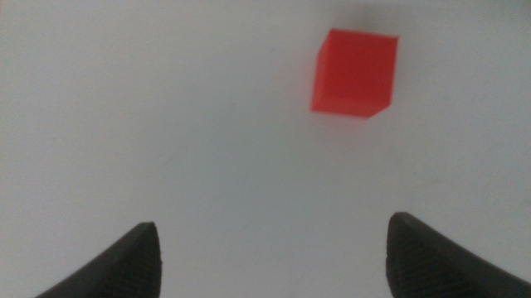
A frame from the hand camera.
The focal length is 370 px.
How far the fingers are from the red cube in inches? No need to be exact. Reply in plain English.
Close to 7 inches.
